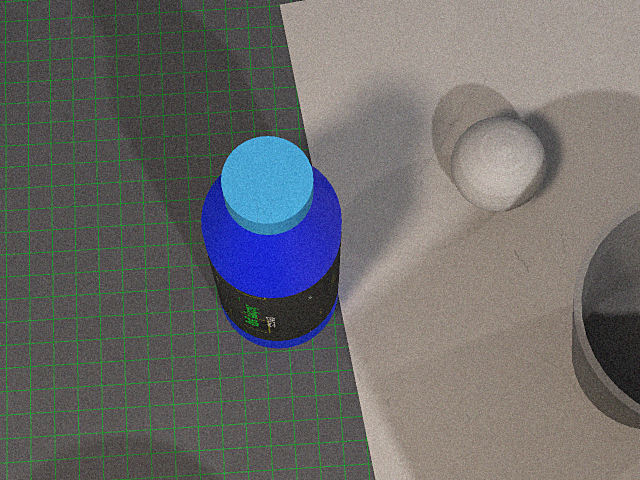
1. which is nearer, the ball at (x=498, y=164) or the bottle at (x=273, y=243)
The bottle
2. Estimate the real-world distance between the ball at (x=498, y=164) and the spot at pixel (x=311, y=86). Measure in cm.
9.9 cm
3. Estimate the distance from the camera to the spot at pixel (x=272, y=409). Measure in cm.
60.1 cm
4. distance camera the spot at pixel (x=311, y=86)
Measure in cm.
64.0 cm
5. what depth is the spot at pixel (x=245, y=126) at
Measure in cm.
63.5 cm
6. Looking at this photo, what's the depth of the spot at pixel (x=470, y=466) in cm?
59.3 cm
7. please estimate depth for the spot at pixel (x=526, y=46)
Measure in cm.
64.5 cm
